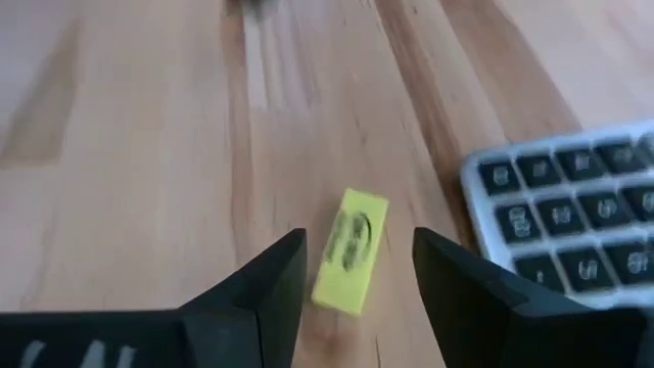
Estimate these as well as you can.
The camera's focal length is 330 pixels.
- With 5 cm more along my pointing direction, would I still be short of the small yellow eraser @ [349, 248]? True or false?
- False
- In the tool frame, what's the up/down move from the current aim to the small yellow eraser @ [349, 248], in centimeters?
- Down: 1.7 cm
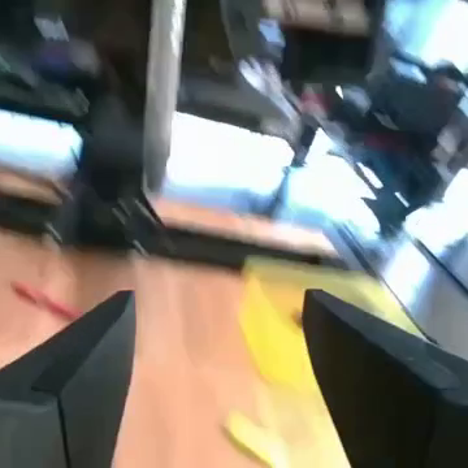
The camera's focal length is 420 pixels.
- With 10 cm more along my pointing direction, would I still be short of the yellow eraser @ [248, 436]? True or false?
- True
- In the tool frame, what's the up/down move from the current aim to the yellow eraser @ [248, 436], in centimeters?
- Down: 23.6 cm
